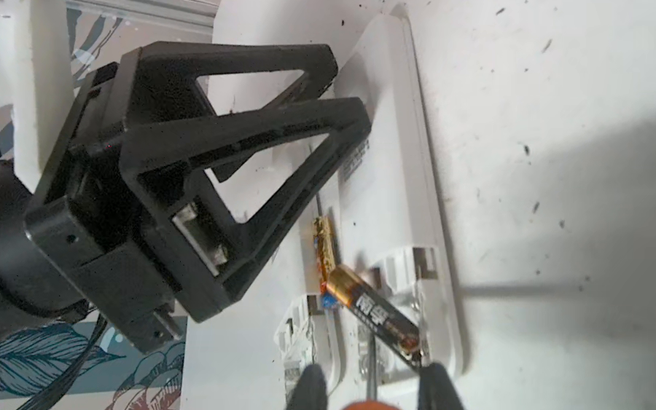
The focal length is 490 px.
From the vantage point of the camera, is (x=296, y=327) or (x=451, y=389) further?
(x=296, y=327)

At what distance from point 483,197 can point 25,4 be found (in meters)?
0.142

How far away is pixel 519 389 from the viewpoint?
0.432 feet

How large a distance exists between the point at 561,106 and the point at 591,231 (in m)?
0.029

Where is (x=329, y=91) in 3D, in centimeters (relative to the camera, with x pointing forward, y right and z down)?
(22.7, 0.1, -5.1)

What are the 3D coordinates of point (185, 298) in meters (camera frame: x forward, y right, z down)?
(0.181, -0.047, 0.028)

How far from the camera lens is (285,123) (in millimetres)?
165

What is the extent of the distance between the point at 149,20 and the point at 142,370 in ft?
1.643

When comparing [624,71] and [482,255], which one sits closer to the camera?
[624,71]

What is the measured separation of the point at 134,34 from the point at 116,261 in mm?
754

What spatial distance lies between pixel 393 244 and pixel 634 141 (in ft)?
0.269

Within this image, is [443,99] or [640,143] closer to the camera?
[640,143]

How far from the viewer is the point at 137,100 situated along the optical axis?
0.608ft

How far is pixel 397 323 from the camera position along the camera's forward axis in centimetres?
15.0

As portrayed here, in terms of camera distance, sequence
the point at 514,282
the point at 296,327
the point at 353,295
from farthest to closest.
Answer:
the point at 296,327
the point at 353,295
the point at 514,282

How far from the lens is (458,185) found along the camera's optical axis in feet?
0.512

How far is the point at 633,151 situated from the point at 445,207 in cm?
7.1

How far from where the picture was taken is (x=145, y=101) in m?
0.195

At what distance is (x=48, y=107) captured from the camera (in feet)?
0.533

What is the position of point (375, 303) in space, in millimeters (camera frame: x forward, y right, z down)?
(155, 15, 26)

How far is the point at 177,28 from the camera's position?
82.8 cm

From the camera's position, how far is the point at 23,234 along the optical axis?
0.180 meters

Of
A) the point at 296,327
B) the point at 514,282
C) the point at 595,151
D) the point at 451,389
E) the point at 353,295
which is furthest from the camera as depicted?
the point at 296,327
